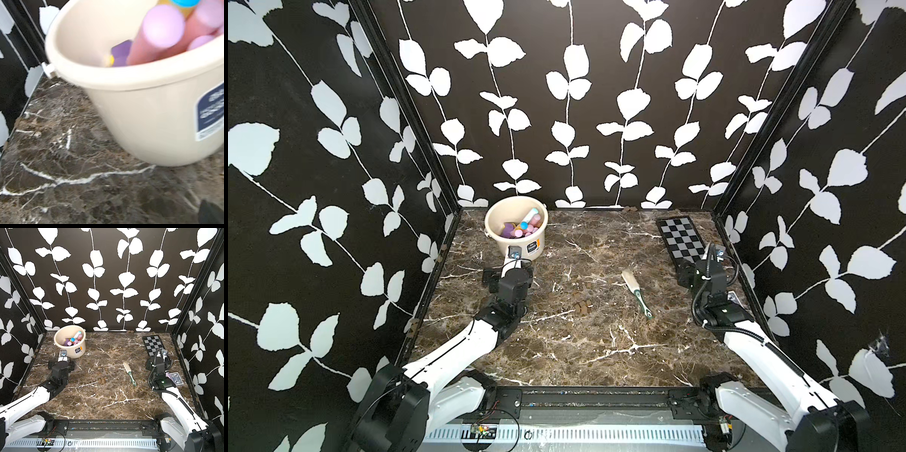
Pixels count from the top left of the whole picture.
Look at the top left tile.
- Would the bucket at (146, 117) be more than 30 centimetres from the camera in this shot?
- Nope.
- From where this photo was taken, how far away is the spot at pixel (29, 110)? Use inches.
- Somewhere near 17.6 inches.
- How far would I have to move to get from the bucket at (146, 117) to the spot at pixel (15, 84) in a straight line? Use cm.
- Close to 41.5 centimetres.
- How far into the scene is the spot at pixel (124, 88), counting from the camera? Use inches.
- Roughly 5.9 inches.
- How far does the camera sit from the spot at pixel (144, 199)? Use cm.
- Maybe 28.0 centimetres.
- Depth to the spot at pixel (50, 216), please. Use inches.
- 11.8 inches or so.
